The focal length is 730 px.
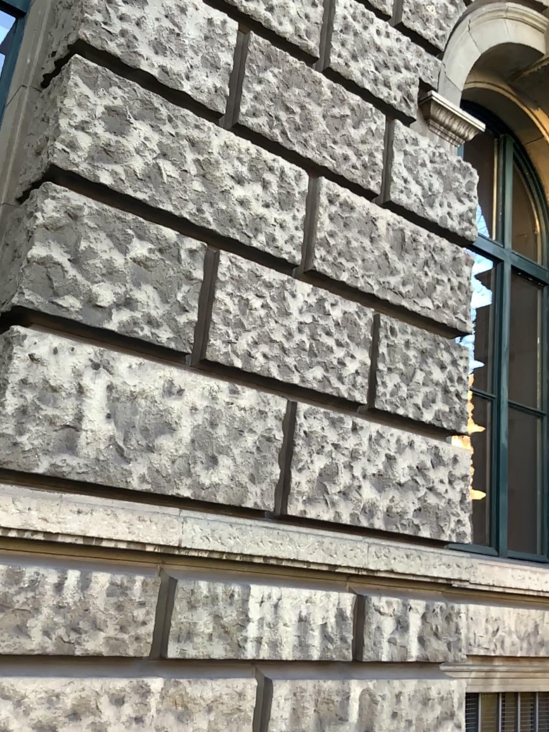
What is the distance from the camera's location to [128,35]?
267 centimetres

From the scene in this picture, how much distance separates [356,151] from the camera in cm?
336

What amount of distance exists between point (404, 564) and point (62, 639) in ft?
4.96

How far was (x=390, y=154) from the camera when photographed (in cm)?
351

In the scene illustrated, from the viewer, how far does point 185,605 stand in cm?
247

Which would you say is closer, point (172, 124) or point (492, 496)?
point (172, 124)

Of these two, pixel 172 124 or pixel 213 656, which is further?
pixel 172 124

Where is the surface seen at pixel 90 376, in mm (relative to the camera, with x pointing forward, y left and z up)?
(2381, 602, -35)

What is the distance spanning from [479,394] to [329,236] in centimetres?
201

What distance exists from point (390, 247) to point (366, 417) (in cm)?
83

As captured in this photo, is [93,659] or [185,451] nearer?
[93,659]

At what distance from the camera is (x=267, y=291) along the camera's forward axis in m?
2.91

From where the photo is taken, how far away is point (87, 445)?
235 centimetres

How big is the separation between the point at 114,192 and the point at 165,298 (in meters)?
0.41

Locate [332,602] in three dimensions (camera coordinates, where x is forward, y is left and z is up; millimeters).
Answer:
(2863, -226, -917)

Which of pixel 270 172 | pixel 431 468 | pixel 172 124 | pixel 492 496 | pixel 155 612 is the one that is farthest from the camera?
pixel 492 496

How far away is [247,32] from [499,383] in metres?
2.88

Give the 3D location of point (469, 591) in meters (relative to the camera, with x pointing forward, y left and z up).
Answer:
(3.53, -0.93, -1.08)

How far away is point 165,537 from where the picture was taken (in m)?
2.45

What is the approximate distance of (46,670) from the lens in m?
2.19

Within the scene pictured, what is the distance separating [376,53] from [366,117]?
39cm

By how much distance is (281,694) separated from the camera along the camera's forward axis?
266cm

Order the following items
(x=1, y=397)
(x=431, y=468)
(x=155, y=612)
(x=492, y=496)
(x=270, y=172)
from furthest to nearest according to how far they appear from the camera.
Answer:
(x=492, y=496)
(x=431, y=468)
(x=270, y=172)
(x=155, y=612)
(x=1, y=397)
